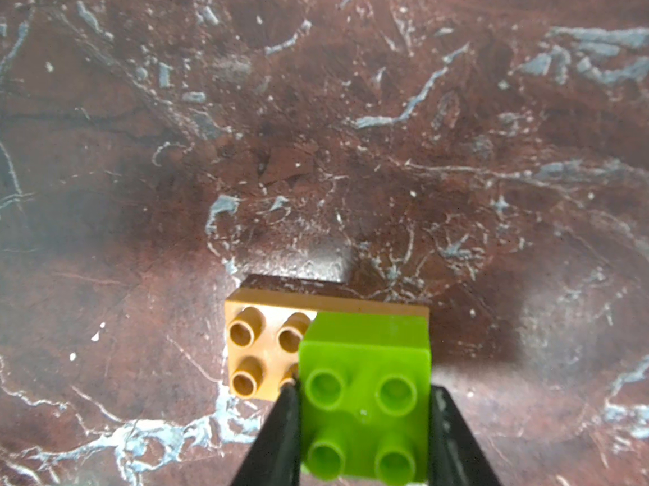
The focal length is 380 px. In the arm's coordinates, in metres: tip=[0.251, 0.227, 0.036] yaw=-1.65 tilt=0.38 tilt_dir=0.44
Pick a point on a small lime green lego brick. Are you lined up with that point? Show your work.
Small lime green lego brick: at (365, 355)
Going straight down, the gripper lands at: (364, 404)
Error right in the picture ≈ 0.002 m
Error up in the picture ≈ 0.015 m
Picture right, in the arm's axes = (cos(yaw), sin(yaw)) = (cos(-1.65), sin(-1.65)) = (-0.079, -0.997)
Picture up, in the arm's axes = (-sin(yaw), cos(yaw)) = (0.997, -0.079)
Move = error right * picture right + error up * picture up = 0.002 * (-0.079, -0.997) + 0.015 * (0.997, -0.079) = (0.015, -0.003) m
New position = tip + move = (0.251, 0.227) + (0.015, -0.003) = (0.266, 0.224) m
Distance to move = sqrt(0.015^2 + (-0.003)^2) = 0.015 m
Lined up (within 0.02 m)? 0.015 < 0.02, so yes
